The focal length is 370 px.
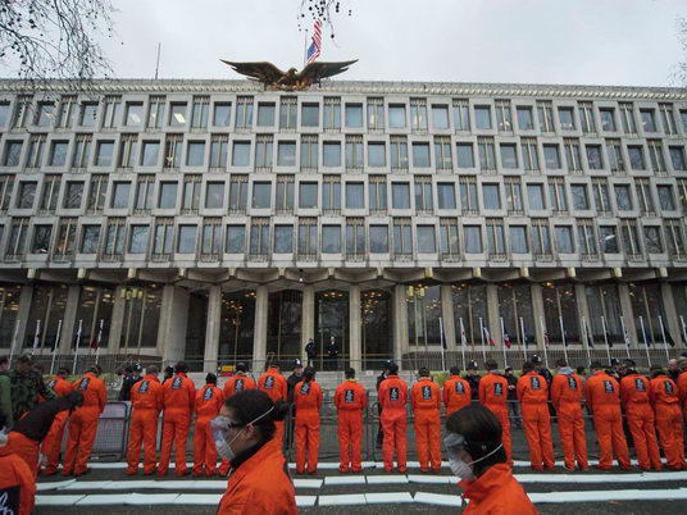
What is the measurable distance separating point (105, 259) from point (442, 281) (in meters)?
24.5

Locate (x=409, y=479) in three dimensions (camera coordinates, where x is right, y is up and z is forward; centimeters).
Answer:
(120, -405, 679)

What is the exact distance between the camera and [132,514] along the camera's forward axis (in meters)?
5.53

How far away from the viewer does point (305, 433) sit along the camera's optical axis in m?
7.71

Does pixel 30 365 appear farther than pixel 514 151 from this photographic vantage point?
No

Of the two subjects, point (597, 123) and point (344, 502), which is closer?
point (344, 502)

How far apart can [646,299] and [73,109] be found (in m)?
47.4

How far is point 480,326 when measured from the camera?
92.8 feet

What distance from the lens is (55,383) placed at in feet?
27.0

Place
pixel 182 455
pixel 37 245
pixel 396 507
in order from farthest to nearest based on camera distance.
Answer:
pixel 37 245, pixel 182 455, pixel 396 507

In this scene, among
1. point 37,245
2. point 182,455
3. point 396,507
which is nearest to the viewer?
point 396,507

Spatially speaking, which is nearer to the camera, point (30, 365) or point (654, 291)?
point (30, 365)

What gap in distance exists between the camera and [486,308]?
2864 centimetres

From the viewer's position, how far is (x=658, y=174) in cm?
2957

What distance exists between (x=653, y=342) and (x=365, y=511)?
32.1 meters

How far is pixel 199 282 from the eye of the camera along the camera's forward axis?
91.7ft

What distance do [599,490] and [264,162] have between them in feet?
90.6

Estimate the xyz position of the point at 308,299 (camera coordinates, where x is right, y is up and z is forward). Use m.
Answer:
(-2.61, -3.10, 28.04)

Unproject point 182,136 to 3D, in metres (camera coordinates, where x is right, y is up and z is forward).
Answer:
(-12.50, 9.44, 29.54)

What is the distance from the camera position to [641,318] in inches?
1027

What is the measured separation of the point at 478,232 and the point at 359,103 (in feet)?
46.0

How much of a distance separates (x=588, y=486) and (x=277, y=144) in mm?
27829

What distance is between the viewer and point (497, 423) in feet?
7.82
